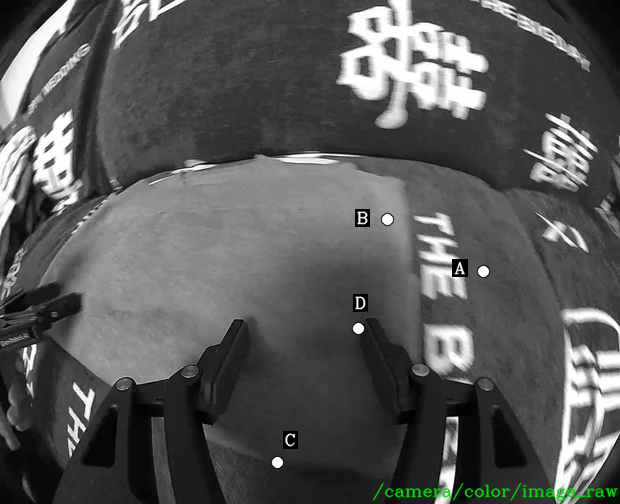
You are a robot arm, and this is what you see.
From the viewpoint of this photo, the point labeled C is 9.1 centimetres away.
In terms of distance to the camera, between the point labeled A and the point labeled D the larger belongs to the point labeled A.
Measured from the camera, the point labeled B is 18.3 centimetres away.
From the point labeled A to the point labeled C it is 20.3 centimetres.
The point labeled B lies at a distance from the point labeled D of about 9.8 centimetres.
